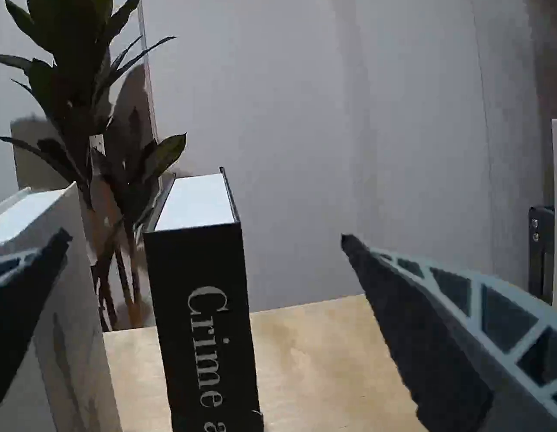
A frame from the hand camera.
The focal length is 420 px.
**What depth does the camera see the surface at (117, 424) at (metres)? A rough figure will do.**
Close to 0.36 m.

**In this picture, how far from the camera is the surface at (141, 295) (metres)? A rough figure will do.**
Around 1.52 m.

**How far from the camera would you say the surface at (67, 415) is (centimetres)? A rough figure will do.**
Somewhere near 22 cm.

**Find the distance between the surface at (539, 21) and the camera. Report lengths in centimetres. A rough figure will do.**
I'd say 187 cm.

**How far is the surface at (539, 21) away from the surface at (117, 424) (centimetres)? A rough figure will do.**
Looks like 231 cm.

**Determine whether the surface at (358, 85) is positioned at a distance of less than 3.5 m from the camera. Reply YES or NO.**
YES

